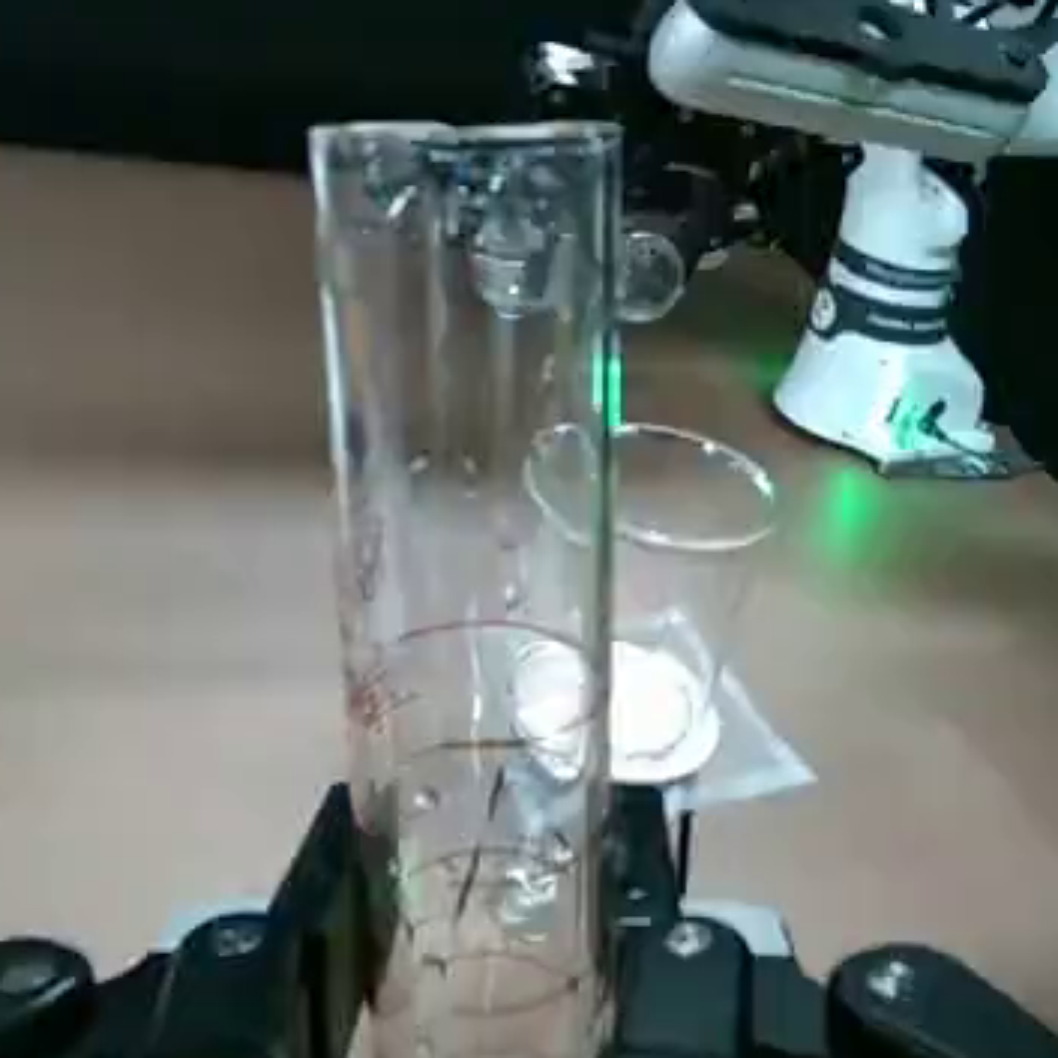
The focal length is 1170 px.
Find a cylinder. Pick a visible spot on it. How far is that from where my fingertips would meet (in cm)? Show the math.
Where the fingertips would meet: pixel (498, 843), depth ≈ 15.6 cm
Cylinder: pixel (466, 241), depth ≈ 11.3 cm
Ahead = object depth − fingertip depth = 11.3 − 15.6 = -4.3 cm
Right of the fingertips ≈ -0.1 cm
Down from the fingertips ≈ -7.2 cm
Straight-line distance = √(ahead² + right² + down²) = √((-4.3)² + (-0.1)² + (-7.2)²) = 8.4 cm
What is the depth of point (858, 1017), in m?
0.099
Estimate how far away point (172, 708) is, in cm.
65.1
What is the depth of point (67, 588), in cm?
72.5
